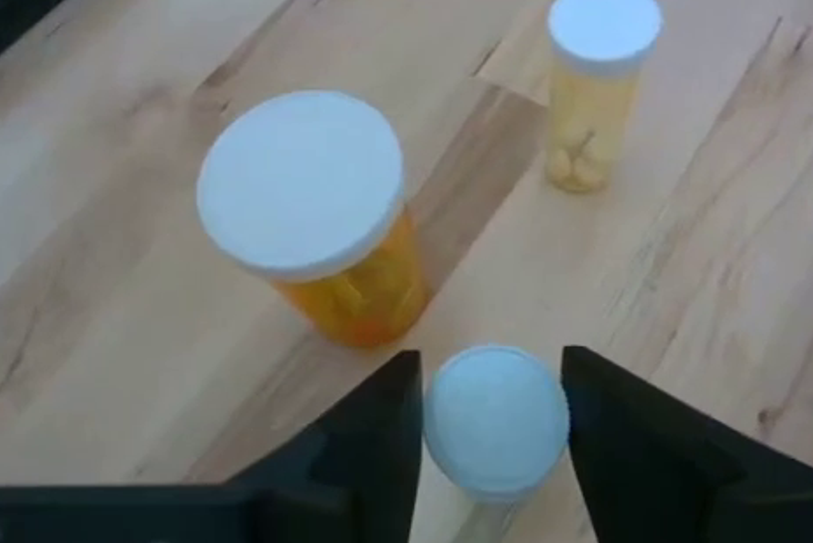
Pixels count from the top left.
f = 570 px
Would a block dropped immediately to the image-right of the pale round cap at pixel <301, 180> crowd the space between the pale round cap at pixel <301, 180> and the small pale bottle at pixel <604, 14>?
Yes.

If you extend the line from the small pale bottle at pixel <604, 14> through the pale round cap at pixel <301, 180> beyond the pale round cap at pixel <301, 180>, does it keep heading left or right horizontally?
Left.

